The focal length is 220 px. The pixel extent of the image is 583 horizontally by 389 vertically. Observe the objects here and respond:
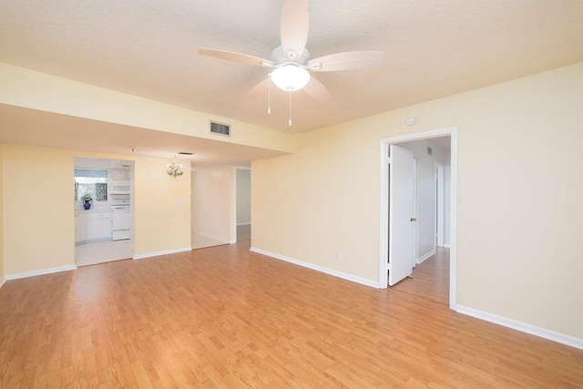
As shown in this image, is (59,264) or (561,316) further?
(59,264)

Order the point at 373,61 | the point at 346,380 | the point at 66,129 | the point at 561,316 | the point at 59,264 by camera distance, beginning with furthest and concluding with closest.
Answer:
the point at 59,264 → the point at 66,129 → the point at 561,316 → the point at 346,380 → the point at 373,61

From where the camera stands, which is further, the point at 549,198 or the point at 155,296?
the point at 155,296

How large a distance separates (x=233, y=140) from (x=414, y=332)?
11.2 ft

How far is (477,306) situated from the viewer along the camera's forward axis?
257 cm

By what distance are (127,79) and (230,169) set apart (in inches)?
164

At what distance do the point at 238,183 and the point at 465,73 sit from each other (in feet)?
29.2

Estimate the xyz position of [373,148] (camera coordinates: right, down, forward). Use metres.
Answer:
(1.25, -0.70, 3.38)

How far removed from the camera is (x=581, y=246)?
80.0 inches

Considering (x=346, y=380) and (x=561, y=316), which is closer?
(x=346, y=380)

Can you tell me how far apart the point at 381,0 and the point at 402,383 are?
2.63 metres

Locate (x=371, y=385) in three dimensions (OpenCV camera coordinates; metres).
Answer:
(0.59, 1.43, 1.67)

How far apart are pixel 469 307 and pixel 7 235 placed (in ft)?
22.5

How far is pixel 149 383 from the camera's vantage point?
169cm

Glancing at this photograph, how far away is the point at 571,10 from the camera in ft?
4.68

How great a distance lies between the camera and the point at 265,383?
1.69m

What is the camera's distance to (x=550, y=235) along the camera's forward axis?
216cm

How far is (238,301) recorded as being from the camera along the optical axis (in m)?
2.96

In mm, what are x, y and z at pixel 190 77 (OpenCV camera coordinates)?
(-1005, -1165, 2232)

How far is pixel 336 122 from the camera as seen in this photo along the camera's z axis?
3713 mm

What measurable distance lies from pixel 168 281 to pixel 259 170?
293cm

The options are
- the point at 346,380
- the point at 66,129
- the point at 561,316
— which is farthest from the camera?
the point at 66,129

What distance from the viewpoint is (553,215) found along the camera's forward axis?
2.15m
